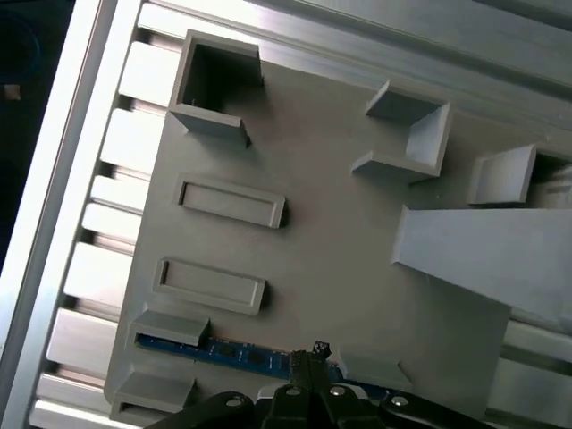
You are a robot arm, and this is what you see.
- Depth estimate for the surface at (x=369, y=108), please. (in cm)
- Approx. 18.9 cm
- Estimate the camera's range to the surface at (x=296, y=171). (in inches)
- Approx. 7.7 in
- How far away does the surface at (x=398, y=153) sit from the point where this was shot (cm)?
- Approx. 19.6 cm
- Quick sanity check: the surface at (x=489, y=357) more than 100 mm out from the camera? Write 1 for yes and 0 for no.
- 1
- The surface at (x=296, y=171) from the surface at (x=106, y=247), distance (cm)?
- Approx. 11.8 cm
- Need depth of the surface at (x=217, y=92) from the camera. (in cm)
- Approx. 19.2 cm
